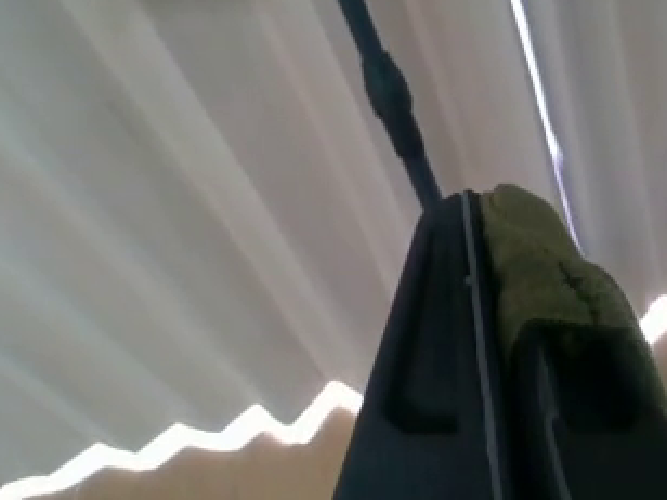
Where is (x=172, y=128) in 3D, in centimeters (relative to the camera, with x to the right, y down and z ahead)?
(-20.9, -16.0, 95.7)

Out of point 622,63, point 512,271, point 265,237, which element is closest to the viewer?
point 512,271

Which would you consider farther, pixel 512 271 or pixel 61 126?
pixel 61 126

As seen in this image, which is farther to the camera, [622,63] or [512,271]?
[622,63]

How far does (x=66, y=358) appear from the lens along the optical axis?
127.3 cm

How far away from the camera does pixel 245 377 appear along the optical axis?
133.0 centimetres

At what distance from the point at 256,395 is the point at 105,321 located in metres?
0.318

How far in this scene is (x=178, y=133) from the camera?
96.2 cm

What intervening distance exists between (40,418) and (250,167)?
0.724 meters

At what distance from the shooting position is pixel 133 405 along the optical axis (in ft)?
4.514

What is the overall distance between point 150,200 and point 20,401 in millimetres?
557

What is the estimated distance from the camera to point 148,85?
91.2cm

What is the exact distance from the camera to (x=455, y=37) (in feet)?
2.818

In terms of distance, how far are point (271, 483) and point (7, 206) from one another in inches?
27.69

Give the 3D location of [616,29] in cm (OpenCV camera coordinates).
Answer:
(35.8, -28.3, 85.3)

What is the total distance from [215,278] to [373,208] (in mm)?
291

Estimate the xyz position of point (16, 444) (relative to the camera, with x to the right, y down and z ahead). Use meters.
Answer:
(-0.607, 0.377, 1.445)

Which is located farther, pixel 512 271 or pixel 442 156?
pixel 442 156

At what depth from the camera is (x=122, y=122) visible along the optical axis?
3.115 feet

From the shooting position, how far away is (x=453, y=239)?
0.143 m

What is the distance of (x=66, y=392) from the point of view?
1339 millimetres

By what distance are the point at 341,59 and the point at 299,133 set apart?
13.9cm

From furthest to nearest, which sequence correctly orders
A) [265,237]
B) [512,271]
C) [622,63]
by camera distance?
1. [265,237]
2. [622,63]
3. [512,271]
